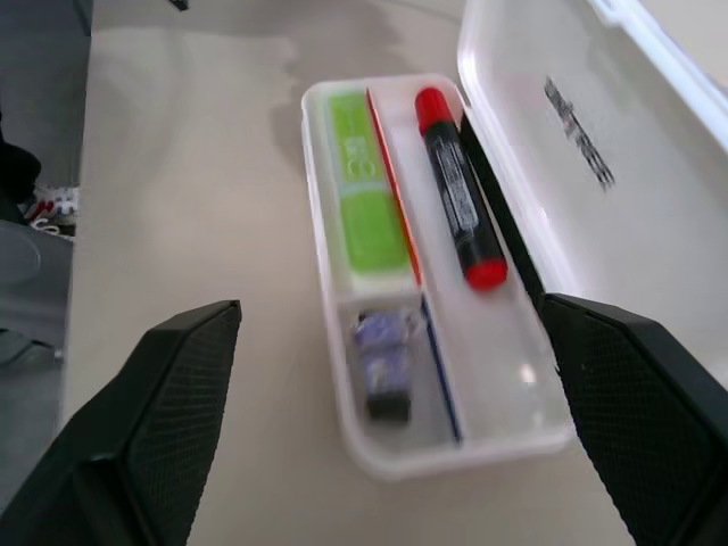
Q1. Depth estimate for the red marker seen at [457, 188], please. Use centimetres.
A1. 19.3

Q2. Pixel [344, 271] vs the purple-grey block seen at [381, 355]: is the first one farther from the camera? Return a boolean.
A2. True

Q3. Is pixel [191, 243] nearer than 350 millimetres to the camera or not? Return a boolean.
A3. True

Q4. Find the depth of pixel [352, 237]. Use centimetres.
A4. 18.6

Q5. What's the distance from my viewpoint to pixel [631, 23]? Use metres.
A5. 0.128

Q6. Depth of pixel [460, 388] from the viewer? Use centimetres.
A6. 15.6

